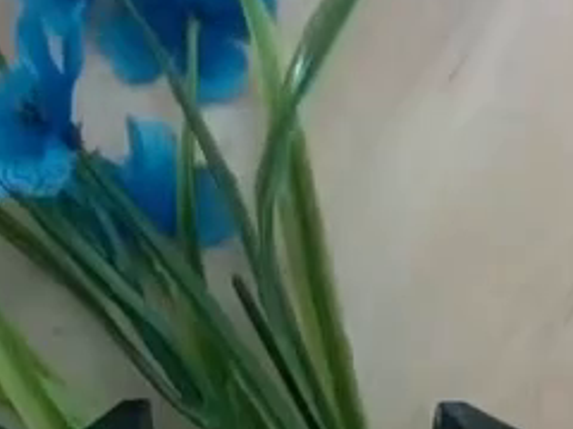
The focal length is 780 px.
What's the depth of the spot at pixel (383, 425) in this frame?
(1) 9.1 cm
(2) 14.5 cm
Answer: 2
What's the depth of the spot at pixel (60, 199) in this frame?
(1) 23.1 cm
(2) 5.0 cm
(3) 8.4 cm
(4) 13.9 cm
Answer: 4
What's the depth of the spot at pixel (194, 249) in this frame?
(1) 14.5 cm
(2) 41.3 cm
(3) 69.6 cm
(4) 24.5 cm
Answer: 1
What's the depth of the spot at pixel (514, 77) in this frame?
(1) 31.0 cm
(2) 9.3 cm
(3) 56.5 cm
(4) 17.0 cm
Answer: 4
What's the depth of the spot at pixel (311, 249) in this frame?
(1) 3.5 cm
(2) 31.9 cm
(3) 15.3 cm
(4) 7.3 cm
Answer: 3
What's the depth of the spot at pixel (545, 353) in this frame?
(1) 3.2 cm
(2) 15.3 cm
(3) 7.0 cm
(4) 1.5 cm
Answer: 2
